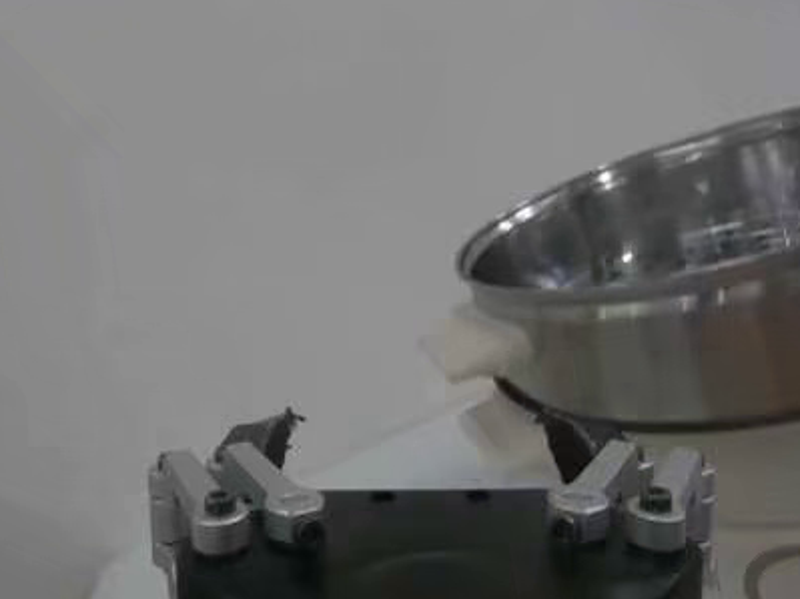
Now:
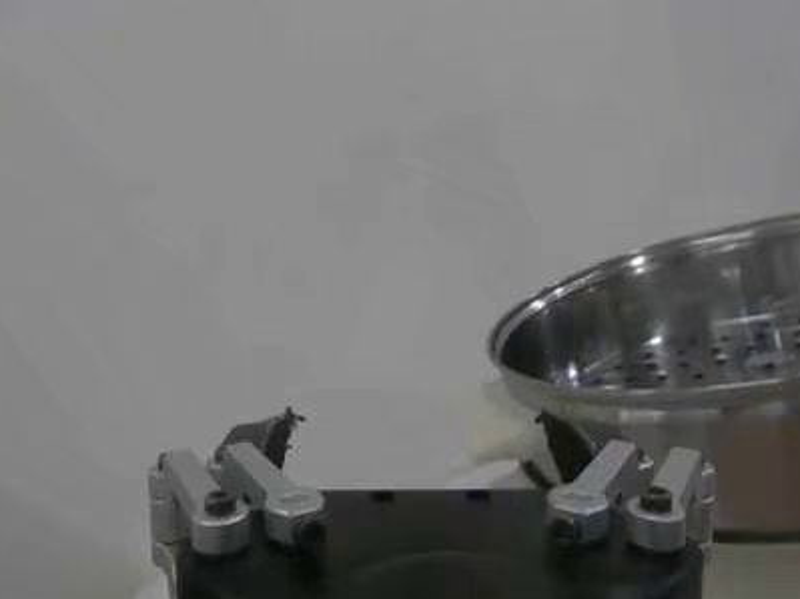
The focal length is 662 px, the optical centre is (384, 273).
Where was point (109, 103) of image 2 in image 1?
[28, 50]
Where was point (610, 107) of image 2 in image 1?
[560, 32]
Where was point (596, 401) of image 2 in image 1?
[571, 301]
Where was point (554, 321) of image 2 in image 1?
[523, 242]
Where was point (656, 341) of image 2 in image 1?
[626, 258]
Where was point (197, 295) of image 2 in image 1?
[143, 254]
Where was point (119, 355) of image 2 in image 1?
[63, 324]
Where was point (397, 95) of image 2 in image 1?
[341, 28]
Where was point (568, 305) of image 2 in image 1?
[536, 225]
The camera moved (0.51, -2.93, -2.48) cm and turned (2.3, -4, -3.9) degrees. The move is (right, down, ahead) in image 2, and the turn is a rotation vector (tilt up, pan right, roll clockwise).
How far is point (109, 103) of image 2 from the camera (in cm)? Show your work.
Same point in image 1: (28, 50)
Lens distortion: small
Without the rotation = (28, 50) rotated by (-2.3, 4, 3.9) degrees = (104, 65)
Disparity in y = 65 - 103 = -38 px
Pixels from centre = 65 - 273 = -208 px
Depth = (focal length * move down - pixels from centre * move ahead) / disparity = (662 * (-2.93) - (-208) * (-2.48)) / (-38) = (-1939.66 - 515.84) / (-38) = -2455.5 / (-38) = 64.6 cm
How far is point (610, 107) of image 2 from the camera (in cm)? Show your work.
Same point in image 1: (560, 32)
Lens distortion: small
Without the rotation = (560, 32) rotated by (-2.3, 4, 3.9) degrees = (623, 71)
Disparity in y = 71 - 107 = -36 px
Pixels from centre = 71 - 273 = -202 px
Depth = (focal length * move down - pixels from centre * move ahead) / disparity = (662 * (-2.93) - (-202) * (-2.48)) / (-36) = (-1939.66 - 500.96) / (-36) = -2440.62 / (-36) = 67.8 cm
